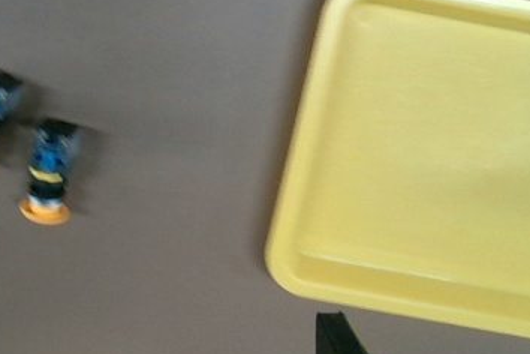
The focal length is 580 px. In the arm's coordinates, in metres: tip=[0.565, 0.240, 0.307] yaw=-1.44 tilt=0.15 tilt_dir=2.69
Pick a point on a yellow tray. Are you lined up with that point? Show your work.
Yellow tray: at (472, 179)
Spot straight below the gripper: (198, 95)
Offset right in the image: about 0.224 m
Offset up in the image: about -0.072 m
Image right, in the arm's axes = (cos(yaw), sin(yaw)) = (cos(-1.44), sin(-1.44)) = (0.130, -0.991)
Image up, in the arm's axes = (-sin(yaw), cos(yaw)) = (0.991, 0.130)
Move = offset right * image right + offset up * image up = 0.224 * (0.130, -0.991) + (-0.072) * (0.991, 0.130) = (-0.042, -0.231) m
New position = tip + move = (0.565, 0.240) + (-0.042, -0.231) = (0.523, 0.009) m
Distance to move = sqrt((-0.042)^2 + (-0.231)^2) = 0.235 m
Lined up (within 0.02 m)? 0.235 >= 0.02, so no
